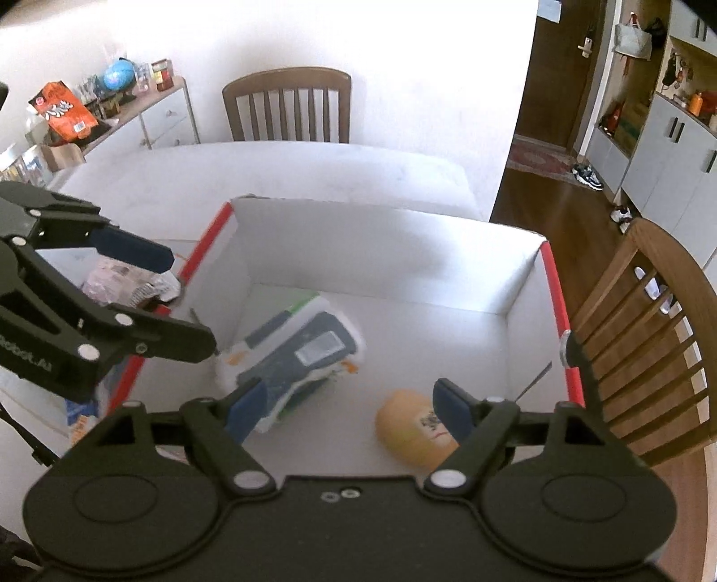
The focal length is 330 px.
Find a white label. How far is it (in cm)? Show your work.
Location: (327, 344)
Edge pixels: (300, 361), (338, 337)
Size in pixels = √((338 - 300)² + (361 - 337)²) = 45 px
Actual size ≈ 3.2 cm
Depth = focal length · actual size / size in pixels = 330 · 3.2 / 45 = 23.5 cm
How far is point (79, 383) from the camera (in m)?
0.078
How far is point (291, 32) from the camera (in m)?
0.851
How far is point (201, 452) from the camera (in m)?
0.066
